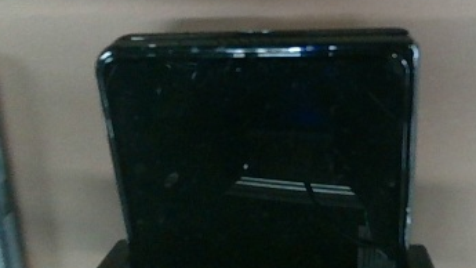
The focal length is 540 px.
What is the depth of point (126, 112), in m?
0.12
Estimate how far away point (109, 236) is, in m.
0.17
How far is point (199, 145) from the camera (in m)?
0.13
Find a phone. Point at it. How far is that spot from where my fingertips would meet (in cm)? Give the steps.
Where the fingertips would meet: at (276, 264), depth ≈ 16.4 cm
Phone: at (262, 144), depth ≈ 12.5 cm
Ahead = object depth - fingertip depth = 12.5 - 16.4 = -3.9 cm
Right of the fingertips ≈ 0.0 cm
Down from the fingertips ≈ -4.2 cm
Distance = √(ahead² + right² + down²) = √((-3.9)² + 0.0² + (-4.2)²) = 5.7 cm
